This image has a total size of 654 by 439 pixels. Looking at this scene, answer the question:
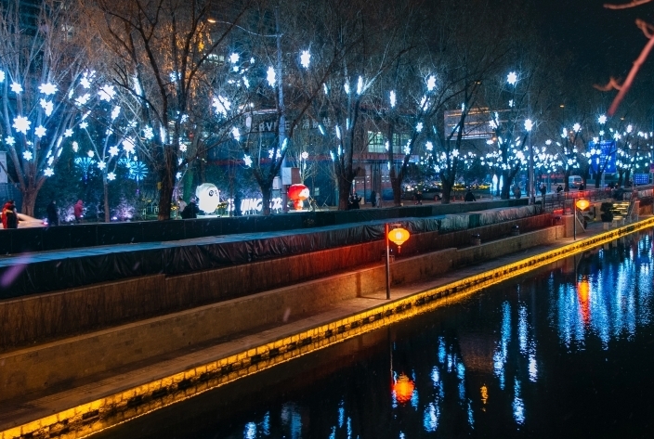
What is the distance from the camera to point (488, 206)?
149 feet

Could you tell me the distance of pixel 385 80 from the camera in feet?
132

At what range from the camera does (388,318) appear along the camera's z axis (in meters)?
20.2

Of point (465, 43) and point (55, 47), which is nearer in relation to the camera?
point (55, 47)

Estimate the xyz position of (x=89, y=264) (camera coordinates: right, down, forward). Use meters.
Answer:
(-4.57, 0.86, 14.55)

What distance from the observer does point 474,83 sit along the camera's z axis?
148ft

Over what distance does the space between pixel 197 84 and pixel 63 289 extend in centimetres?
1760

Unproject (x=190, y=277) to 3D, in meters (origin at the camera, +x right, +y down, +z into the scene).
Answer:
(-2.94, 1.24, 16.37)

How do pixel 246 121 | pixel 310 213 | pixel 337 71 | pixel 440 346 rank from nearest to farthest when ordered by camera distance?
pixel 440 346
pixel 310 213
pixel 337 71
pixel 246 121

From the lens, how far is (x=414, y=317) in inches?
805

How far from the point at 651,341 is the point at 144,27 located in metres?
18.8

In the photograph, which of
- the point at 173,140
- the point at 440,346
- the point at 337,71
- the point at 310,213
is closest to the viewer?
the point at 440,346

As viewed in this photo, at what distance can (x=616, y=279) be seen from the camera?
2723 cm

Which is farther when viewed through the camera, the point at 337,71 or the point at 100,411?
the point at 337,71

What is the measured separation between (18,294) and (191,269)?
15.1 feet

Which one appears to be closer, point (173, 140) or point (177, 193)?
point (173, 140)

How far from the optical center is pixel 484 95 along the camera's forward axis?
50.9 m

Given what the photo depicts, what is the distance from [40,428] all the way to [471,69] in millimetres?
35628

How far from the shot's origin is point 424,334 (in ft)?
59.9

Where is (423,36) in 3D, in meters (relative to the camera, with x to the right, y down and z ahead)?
(4.84, -9.23, 39.25)

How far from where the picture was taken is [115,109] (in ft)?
115

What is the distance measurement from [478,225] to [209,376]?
852 inches

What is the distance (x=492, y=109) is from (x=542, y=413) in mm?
41379
